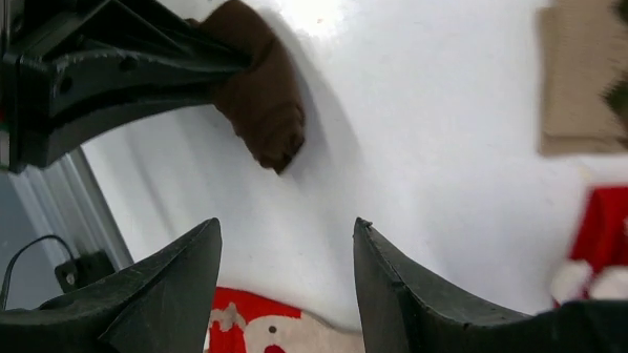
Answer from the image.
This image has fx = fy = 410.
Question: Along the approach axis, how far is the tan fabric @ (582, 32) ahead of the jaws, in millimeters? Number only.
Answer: 88

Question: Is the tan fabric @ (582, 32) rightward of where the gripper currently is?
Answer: Yes.

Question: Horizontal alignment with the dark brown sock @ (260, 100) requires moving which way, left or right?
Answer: left

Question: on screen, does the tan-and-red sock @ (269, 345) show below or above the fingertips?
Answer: Below.

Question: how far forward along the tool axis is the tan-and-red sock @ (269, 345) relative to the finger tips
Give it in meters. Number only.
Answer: 0.021

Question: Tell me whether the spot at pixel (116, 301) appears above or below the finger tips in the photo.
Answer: Below.

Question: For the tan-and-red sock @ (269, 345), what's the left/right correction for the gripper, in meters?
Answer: left 0.018

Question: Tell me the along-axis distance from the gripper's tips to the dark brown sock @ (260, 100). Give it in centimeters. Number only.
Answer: 9.3

